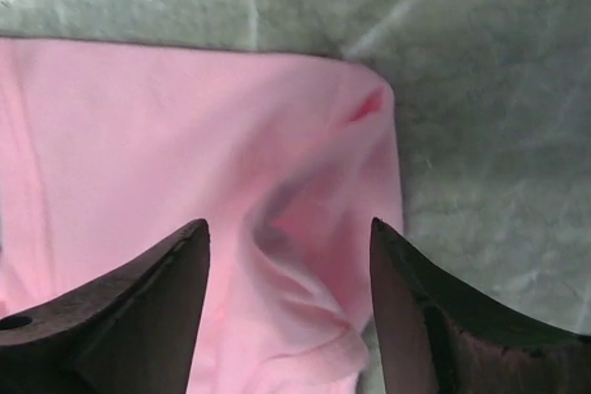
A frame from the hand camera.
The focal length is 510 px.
To grab the pink cloth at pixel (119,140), do I steer left or right?
Left.
If the hand keeps moving straight where it points, how far until the fingertips are level with the pink cloth?
Approx. 4.2 centimeters.
